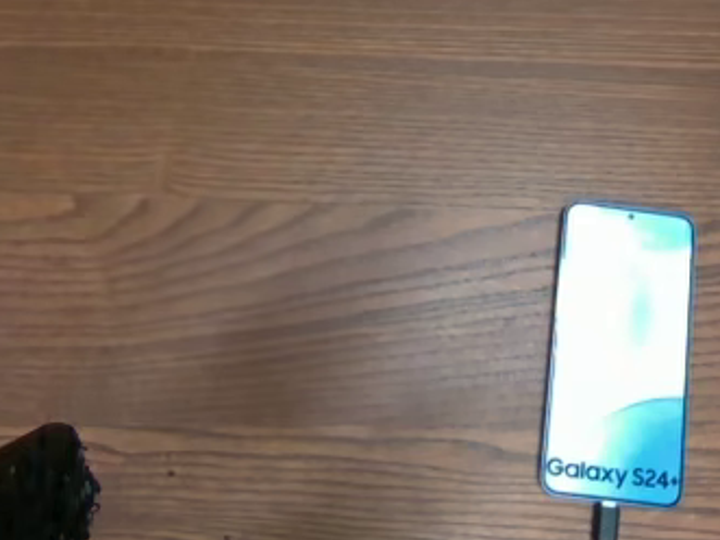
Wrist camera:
Is the gap between the fingertips and the phone @ (623, 295) smaller than 60 cm? Yes or no?
=> Yes
